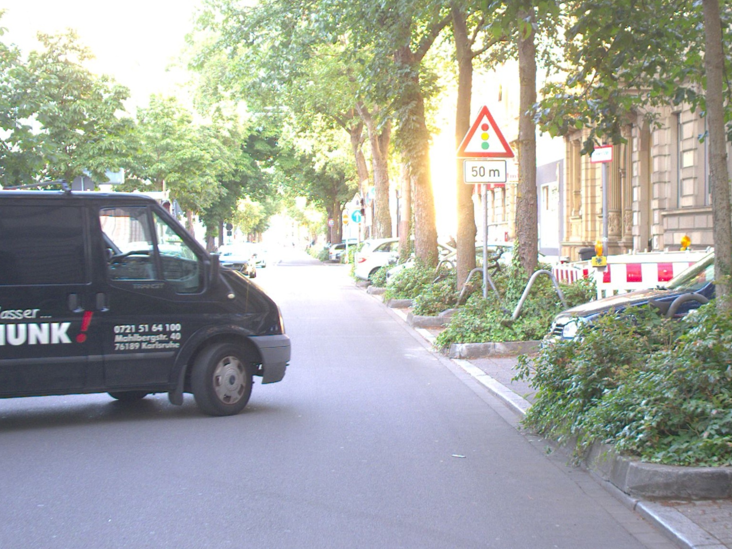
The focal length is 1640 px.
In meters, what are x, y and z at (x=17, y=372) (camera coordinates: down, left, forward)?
(0.78, 2.78, 13.07)

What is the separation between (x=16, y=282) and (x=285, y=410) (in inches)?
124

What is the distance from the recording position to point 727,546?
27.3ft

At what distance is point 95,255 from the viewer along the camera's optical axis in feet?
43.8

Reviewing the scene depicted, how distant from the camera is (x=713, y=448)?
998 centimetres

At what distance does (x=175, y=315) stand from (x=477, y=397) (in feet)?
12.5

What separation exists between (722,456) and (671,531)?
944 millimetres

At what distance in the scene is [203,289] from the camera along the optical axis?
14.0m

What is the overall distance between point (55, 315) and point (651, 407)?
5138 millimetres

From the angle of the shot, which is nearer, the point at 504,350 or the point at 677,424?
the point at 677,424

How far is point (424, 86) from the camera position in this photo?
35944 millimetres

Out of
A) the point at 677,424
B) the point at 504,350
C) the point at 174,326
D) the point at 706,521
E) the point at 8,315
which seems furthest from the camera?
the point at 504,350

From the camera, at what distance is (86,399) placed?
13.4m

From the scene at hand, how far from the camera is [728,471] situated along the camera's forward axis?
9.62 m

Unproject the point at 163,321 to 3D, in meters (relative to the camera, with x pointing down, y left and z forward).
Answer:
(0.39, 1.70, 13.75)

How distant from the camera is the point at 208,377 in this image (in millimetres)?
14416

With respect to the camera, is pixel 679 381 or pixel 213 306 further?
pixel 213 306

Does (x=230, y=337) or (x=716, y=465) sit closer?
(x=716, y=465)

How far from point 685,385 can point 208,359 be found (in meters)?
5.11

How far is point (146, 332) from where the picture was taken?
13.7 metres

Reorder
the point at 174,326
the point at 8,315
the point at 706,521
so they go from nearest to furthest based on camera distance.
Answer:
the point at 706,521
the point at 8,315
the point at 174,326

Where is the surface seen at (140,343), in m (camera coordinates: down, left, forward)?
(0.57, 1.88, 13.65)

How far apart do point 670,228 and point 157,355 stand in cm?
2589
